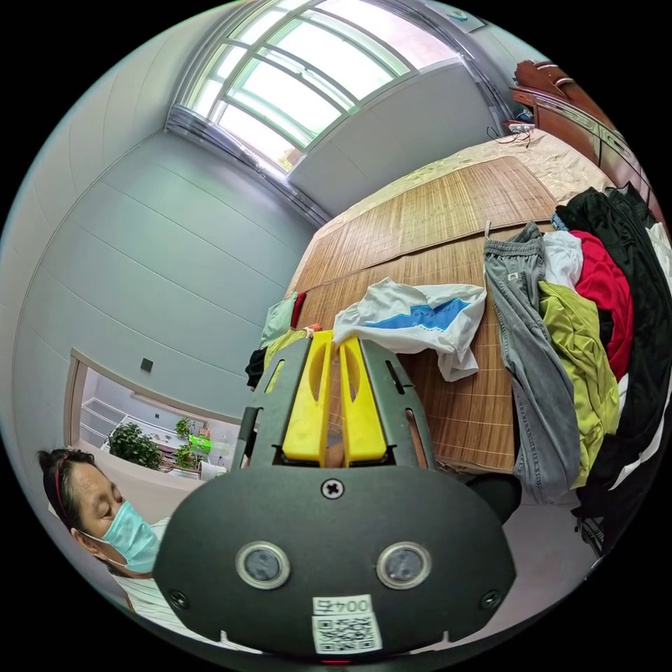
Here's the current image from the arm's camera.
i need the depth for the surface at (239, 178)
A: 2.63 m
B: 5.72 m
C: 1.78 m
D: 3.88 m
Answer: C
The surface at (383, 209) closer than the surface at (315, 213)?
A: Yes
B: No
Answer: A
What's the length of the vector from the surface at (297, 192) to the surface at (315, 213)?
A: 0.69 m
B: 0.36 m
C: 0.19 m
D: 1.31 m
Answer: B
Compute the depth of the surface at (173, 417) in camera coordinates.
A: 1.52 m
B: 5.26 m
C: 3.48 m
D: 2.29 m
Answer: C
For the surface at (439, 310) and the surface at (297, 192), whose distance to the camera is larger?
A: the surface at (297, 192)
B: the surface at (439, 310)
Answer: A
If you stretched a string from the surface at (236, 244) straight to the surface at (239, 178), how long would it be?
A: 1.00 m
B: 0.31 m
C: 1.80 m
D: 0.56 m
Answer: A
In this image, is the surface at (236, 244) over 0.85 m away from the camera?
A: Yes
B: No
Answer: A
